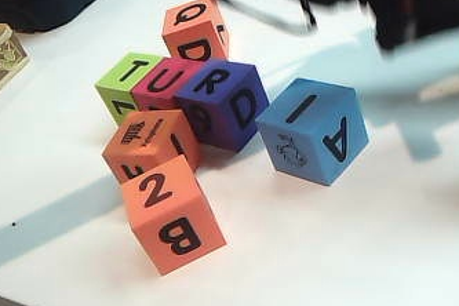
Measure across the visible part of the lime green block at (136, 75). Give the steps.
True size ≈ 6.7 cm
Opposite edges: (105, 105), (159, 55)
Size in pixels = √((159 − 105)² + (105 − 55)²) = 74 px
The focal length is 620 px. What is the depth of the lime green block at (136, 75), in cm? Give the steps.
Distance from the camera = focal length × true size / size in pixels = 620 × 6.7 / 74 = 56.1 cm
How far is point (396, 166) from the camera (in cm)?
42.5
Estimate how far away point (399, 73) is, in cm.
49.4
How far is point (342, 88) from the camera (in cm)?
42.6
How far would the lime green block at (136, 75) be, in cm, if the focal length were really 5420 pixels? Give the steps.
Distance from the camera = focal length × true size / size in pixels = 5420 × 6.7 / 74 = 490.7 cm
